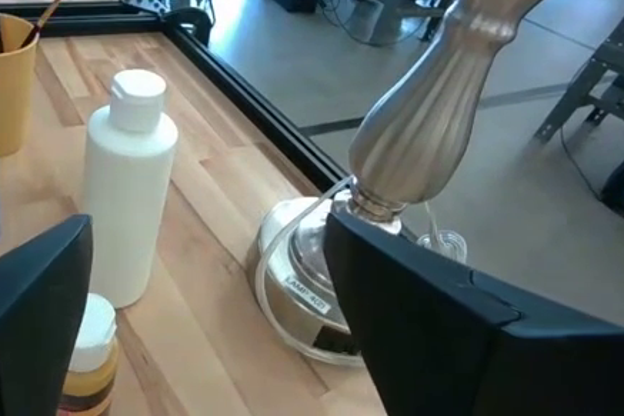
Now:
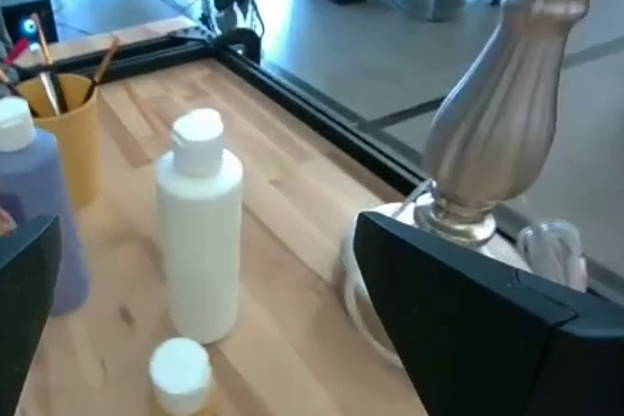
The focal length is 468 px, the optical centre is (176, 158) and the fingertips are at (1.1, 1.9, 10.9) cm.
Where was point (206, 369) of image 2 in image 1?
[113, 326]
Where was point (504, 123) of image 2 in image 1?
[428, 129]
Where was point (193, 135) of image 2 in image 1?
[134, 89]
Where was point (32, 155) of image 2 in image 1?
out of view
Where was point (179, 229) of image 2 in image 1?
[104, 185]
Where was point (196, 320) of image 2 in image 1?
[109, 281]
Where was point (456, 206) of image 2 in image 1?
[370, 204]
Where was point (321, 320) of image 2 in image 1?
[229, 299]
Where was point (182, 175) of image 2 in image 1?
[116, 129]
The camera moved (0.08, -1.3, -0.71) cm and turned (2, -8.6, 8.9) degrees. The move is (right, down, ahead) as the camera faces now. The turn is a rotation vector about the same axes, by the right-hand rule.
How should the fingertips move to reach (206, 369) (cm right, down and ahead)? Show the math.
Match in image 1: (113, 326)
Lens distortion: small
With the camera's turn undone = (113, 326) rotated by (-2, 8.6, -8.9) degrees = (211, 346)
Disparity in y = 346 - 369 = -23 px
Pixels from centre = 346 - 158 = 188 px
Depth = (focal length * move down - pixels from centre * move ahead) / disparity = (468 * (-1.3) - 188 * (-0.71)) / (-23) = (-608.4 - (-133.48)) / (-23) = -474.92 / (-23) = 20.6 cm
Right of the camera = (x - centre x) * depth / focal length = (206 - 176) * 20.6 / 468 = 1.3 cm
Down from the camera = (y - centre y) * depth / focal length = (369 - 158) * 20.6 / 468 = 9.3 cm
From the fingertips = (right, down, depth) - fingertips = (1.3, 9.3, 20.6) - (1.1, 1.9, 10.9) = (0.2, 7.4, 9.7) cm
Between the fingers? no
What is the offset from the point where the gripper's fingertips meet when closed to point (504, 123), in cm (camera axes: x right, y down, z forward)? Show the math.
Match in image 1: (428, 129)
Lens distortion: small
With the camera's turn undone = (428, 129) rotated by (-2, 8.6, -8.9) degrees = (519, 95)
Disparity in y = 95 - 123 = -28 px
Pixels from centre = 95 - 158 = -63 px
Depth = (focal length * move down - pixels from centre * move ahead) / disparity = (468 * (-1.3) - (-63) * (-0.71)) / (-28) = (-608.4 - 44.73) / (-28) = -653.13 / (-28) = 23.3 cm
Right of the camera ~ 16.6 cm
Down from the camera ~ -1.8 cm
From the fingertips = (right, down, depth) - fingertips = (16.6, -1.8, 23.3) - (1.1, 1.9, 10.9) = (15.5, -3.7, 12.4) cm
Between the fingers? no
